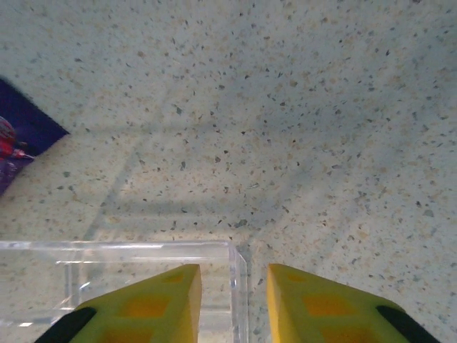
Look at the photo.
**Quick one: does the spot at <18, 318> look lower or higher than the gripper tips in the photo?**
lower

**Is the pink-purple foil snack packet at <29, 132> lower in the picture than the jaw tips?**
no

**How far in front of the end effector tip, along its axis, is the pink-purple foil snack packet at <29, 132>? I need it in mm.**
85 mm

